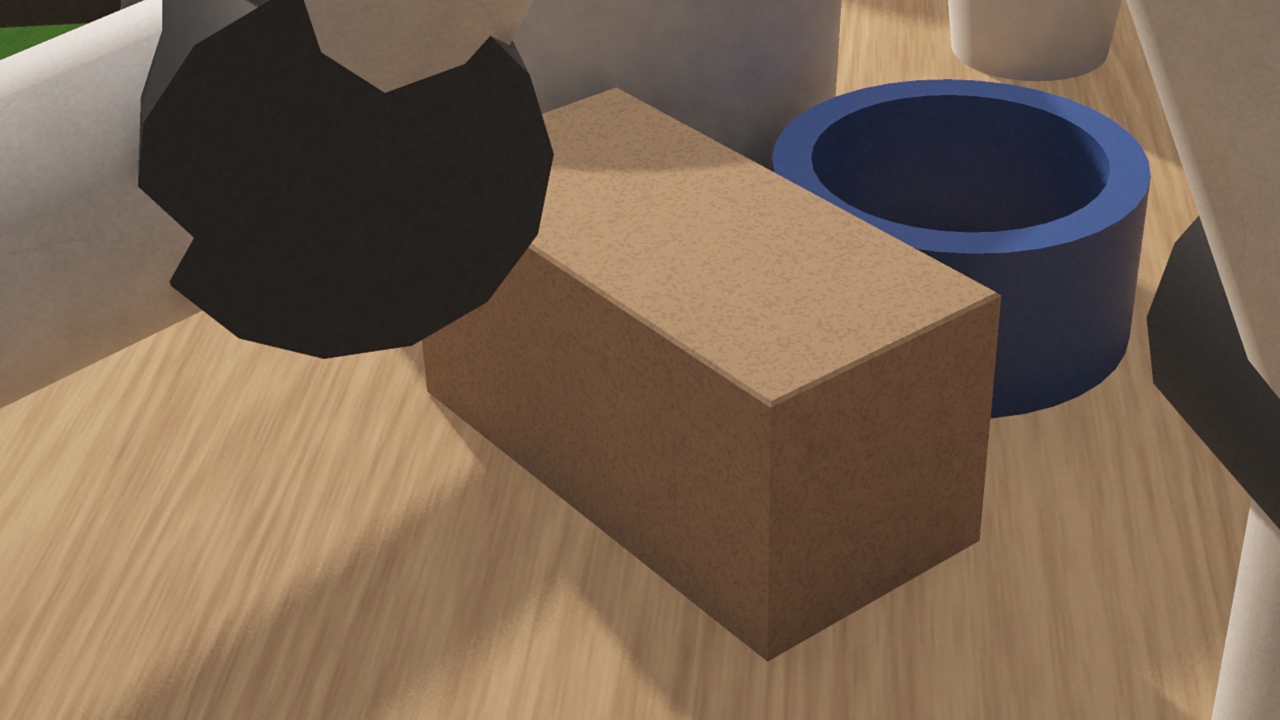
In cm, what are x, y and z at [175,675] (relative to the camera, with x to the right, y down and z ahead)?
(-9.9, 6.8, 42.1)

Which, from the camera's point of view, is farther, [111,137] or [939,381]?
[939,381]

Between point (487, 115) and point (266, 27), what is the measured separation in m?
0.031

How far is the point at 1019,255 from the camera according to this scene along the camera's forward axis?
0.468m

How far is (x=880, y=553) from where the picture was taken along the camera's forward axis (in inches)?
16.85

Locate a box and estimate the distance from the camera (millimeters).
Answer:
[731, 376], 391 millimeters

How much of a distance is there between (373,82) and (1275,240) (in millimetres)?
110

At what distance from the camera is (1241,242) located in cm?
23.0

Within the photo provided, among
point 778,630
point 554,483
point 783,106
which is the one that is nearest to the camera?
point 778,630

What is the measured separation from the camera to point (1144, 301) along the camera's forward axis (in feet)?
1.763

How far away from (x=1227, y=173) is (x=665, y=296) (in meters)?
0.204

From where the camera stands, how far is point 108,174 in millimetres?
245

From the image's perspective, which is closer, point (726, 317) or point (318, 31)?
point (318, 31)

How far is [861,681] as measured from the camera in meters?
0.414

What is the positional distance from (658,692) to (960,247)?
0.437ft

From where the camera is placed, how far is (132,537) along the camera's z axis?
462 millimetres

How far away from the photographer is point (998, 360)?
1.586ft

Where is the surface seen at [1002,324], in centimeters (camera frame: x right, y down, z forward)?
(8.8, -0.9, 47.8)
